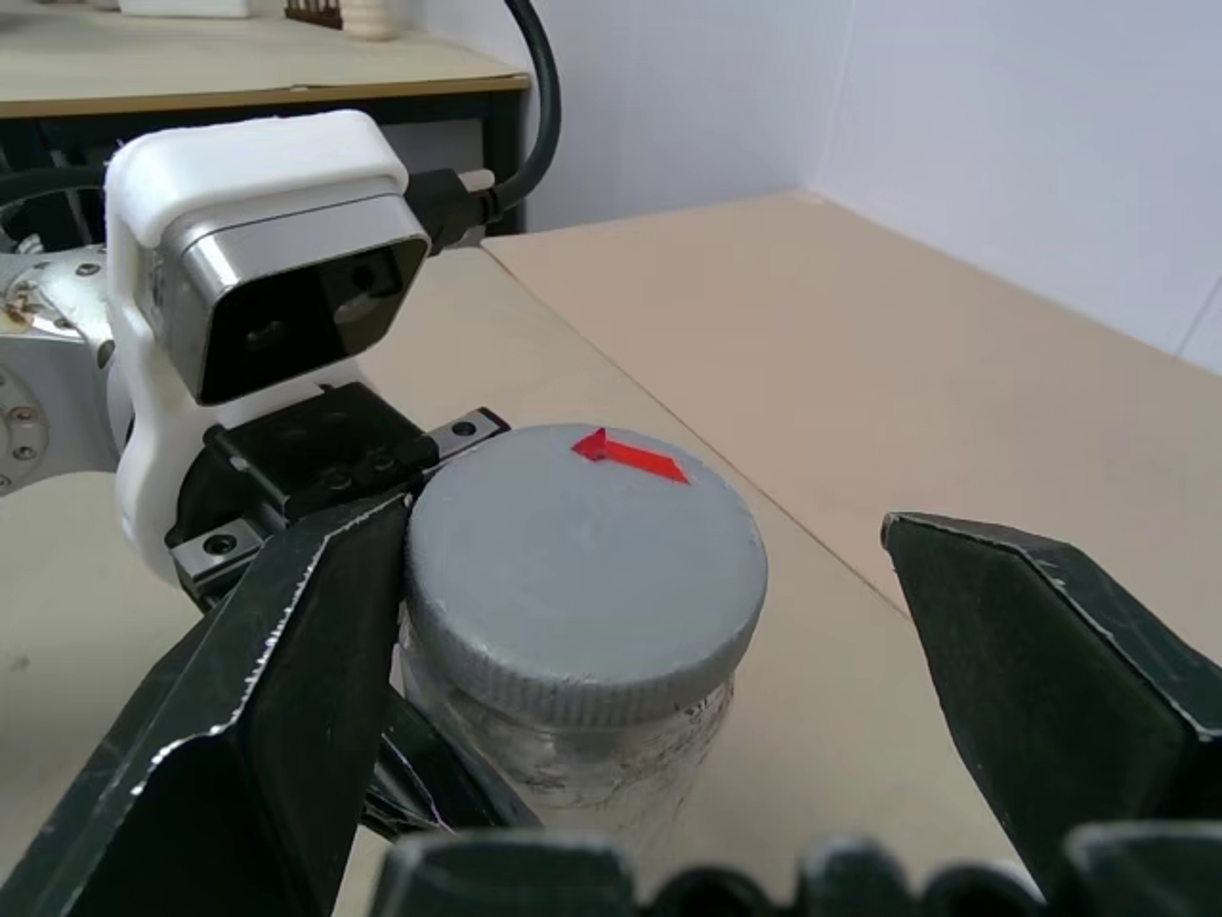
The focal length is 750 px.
Give me the width of the lid, please.
1.8 inches

What's the distance to the lid from the camera position?
3.5 inches

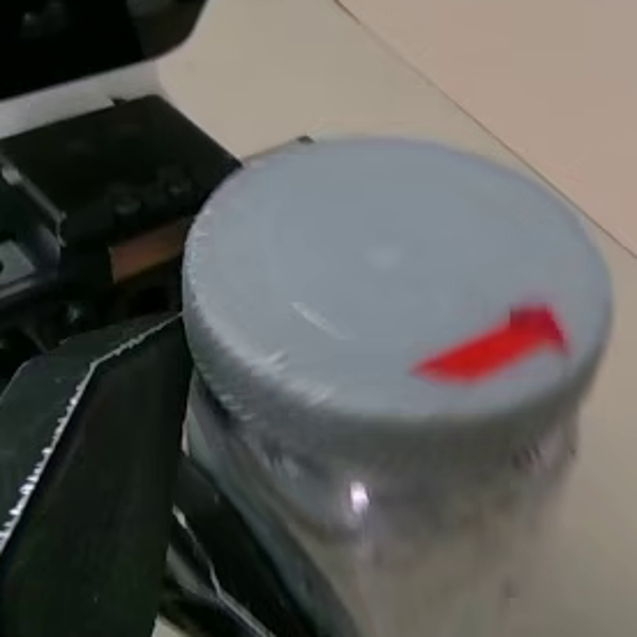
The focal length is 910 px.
What's the distance to the lid from the camera position?
3.7 inches

